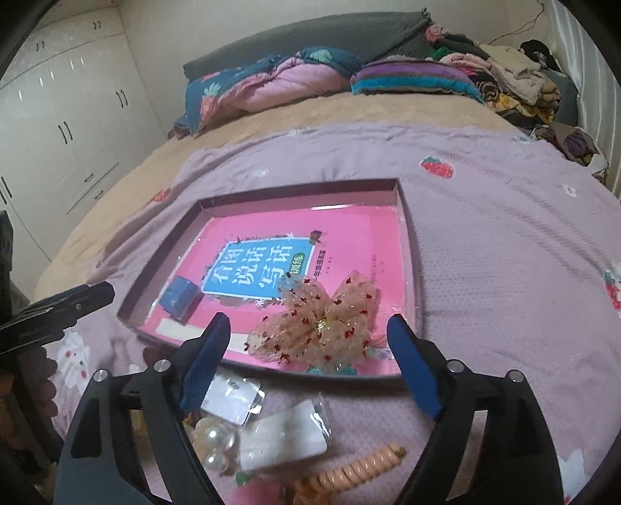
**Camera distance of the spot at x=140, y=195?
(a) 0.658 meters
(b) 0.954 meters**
(a)

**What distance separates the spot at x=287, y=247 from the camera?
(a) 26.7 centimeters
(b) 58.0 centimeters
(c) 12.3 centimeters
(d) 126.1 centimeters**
(a)

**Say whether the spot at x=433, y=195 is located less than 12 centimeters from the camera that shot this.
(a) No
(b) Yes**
(a)

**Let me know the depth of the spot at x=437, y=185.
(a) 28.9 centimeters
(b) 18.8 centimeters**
(a)

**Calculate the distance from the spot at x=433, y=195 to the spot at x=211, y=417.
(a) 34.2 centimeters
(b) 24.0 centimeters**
(a)

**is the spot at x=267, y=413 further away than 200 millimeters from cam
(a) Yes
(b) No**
(b)

